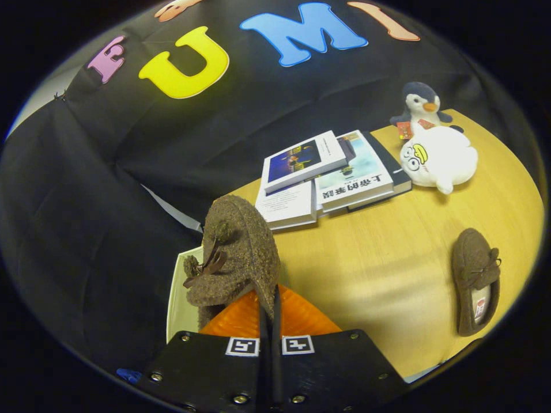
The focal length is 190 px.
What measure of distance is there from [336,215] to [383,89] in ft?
1.774

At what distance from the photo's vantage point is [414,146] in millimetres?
305

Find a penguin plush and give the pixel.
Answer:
[420,109]

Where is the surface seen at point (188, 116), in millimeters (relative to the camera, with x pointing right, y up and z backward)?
(-319, 391, -576)

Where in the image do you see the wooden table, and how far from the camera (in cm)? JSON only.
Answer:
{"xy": [386, 269], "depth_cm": 28.6}

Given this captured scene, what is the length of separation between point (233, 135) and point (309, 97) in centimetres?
31.5

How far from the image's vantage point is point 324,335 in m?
0.065

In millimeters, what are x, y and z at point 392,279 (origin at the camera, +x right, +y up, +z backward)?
(211, -146, -267)

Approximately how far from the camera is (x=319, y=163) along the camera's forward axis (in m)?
0.429

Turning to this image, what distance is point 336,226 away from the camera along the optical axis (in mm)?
410

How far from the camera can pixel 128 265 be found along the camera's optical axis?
0.614 meters

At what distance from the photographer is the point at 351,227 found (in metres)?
0.387

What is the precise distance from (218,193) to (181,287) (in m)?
0.626

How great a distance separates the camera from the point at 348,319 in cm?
26.3

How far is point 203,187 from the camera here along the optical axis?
0.843m

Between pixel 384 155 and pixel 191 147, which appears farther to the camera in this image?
pixel 191 147

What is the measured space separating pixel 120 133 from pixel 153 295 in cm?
88.0

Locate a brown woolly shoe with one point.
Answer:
(236,252)

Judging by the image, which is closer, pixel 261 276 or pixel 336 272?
pixel 261 276

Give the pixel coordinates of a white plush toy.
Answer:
(438, 159)

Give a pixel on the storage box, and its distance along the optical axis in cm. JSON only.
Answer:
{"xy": [179, 298], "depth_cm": 28.9}

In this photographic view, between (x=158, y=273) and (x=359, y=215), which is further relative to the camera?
(x=158, y=273)
